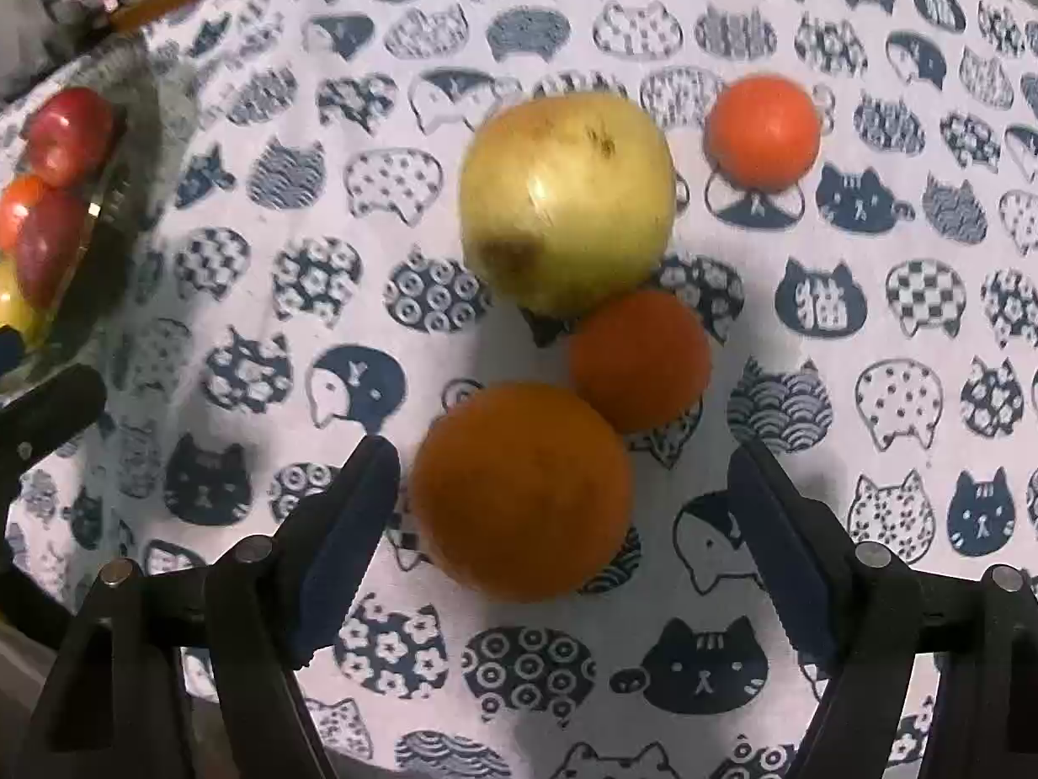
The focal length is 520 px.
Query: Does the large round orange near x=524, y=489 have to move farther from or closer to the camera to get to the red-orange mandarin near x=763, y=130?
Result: farther
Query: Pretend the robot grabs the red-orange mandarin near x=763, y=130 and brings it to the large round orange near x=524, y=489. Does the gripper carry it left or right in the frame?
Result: left
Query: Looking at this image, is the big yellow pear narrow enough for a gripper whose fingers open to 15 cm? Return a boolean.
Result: true
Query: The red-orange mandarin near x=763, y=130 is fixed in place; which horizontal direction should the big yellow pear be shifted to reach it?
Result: right
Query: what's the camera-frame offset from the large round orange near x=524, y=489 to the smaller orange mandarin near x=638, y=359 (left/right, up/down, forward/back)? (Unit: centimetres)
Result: right 3.0 cm, up 2.8 cm, forward 2.7 cm
